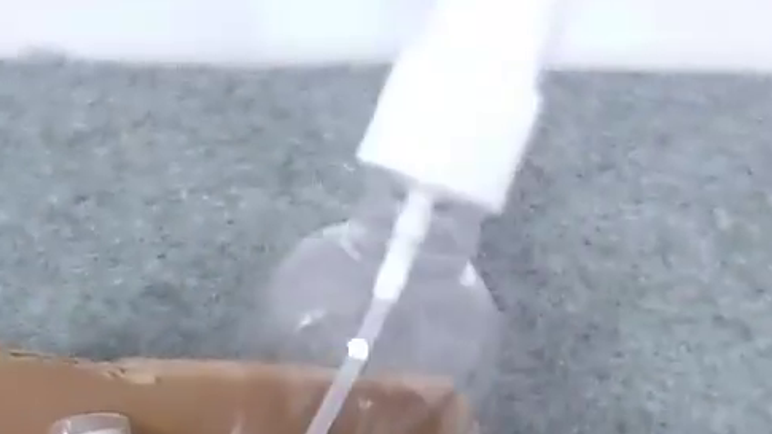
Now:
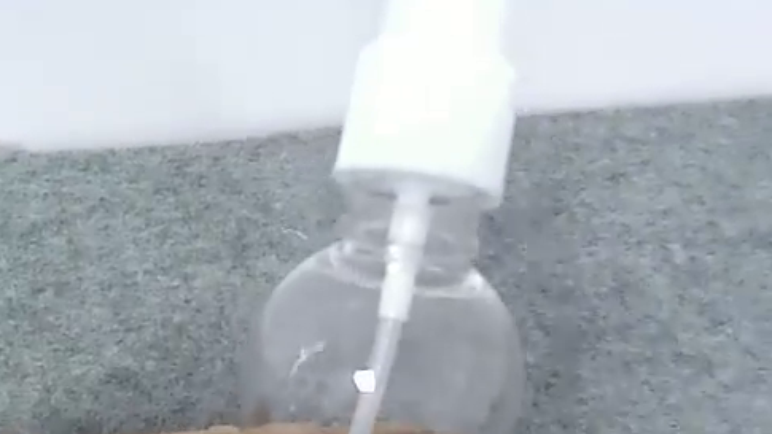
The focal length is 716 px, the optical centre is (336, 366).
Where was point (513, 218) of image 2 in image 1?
[561, 170]
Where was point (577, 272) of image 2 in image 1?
[620, 229]
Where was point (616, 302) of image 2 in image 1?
[658, 262]
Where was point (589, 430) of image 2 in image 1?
[625, 382]
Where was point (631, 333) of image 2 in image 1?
[670, 293]
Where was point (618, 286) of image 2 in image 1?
[659, 247]
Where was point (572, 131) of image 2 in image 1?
[628, 90]
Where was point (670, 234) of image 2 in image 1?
[718, 201]
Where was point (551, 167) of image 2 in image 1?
[605, 124]
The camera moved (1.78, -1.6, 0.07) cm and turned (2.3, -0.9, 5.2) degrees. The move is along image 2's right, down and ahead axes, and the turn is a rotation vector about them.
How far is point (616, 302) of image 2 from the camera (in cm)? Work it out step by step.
Same point in image 1: (658, 262)
Lens distortion: small
Corrected for the turn = (658, 262) rotated by (-2.3, 0.9, -5.2) degrees = (660, 261)
Parallax in x = 660 - 616 = 44 px
Pixels from centre = 660 - 336 = 324 px
Depth = (focal length * move right - pixels from centre * move ahead) / parallax = (716 * 1.78 - 324 * 0.07) / 44 = (1274.48 - 22.68) / 44 = 1251.8 / 44 = 28.4 cm
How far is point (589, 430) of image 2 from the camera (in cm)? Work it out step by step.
Same point in image 1: (625, 382)
Lens distortion: small
Corrected for the turn = (625, 382) rotated by (-2.3, 0.9, -5.2) degrees = (640, 384)
Parallax in x = 640 - 589 = 51 px
Pixels from centre = 640 - 336 = 304 px
Depth = (focal length * move right - pixels from centre * move ahead) / parallax = (716 * 1.78 - 304 * 0.07) / 51 = (1274.48 - 21.28) / 51 = 1253.2 / 51 = 24.6 cm
